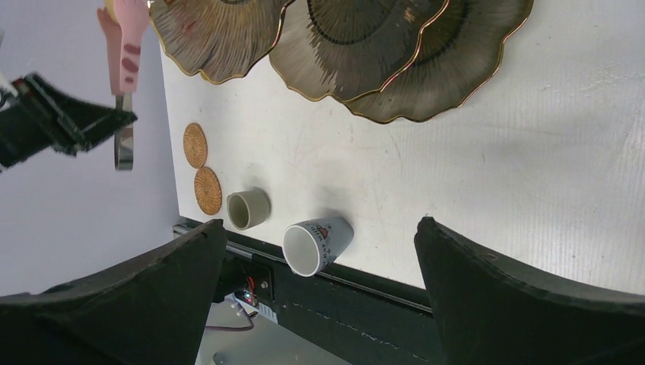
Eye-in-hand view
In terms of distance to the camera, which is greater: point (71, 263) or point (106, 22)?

Between point (71, 263) and point (106, 22), the more distant from the lens is point (71, 263).

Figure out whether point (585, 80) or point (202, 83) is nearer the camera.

For point (202, 83) versus point (585, 80), closer to the camera is point (585, 80).

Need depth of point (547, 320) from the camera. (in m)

Looking through the camera, point (547, 320) is about 0.062 m away.

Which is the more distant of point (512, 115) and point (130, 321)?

In this photo, of point (512, 115) and point (130, 321), the more distant one is point (512, 115).

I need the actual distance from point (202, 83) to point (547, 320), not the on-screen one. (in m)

The vector from point (202, 83) to point (547, 320) has a length of 0.717 m.

